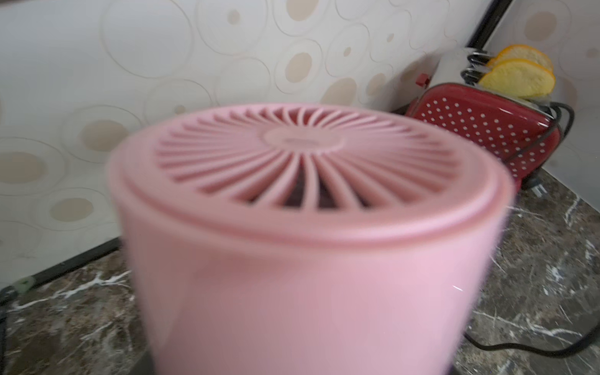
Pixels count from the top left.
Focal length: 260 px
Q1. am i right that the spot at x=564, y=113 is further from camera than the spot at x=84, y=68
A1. yes

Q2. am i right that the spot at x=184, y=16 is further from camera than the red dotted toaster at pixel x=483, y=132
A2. no

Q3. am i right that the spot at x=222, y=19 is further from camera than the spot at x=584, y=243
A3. no

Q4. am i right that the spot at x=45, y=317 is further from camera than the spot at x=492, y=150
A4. no

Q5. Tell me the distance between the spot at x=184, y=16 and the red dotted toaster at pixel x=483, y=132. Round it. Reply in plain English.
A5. Approximately 55 centimeters.

